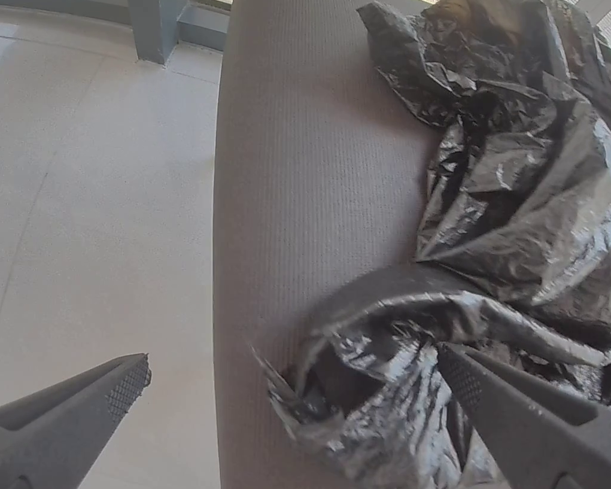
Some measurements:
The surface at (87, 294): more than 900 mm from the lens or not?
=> no
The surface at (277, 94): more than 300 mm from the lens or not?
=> no
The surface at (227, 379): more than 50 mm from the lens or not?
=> yes
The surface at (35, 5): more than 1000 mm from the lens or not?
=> no
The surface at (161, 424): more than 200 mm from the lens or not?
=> yes
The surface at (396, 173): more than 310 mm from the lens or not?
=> no
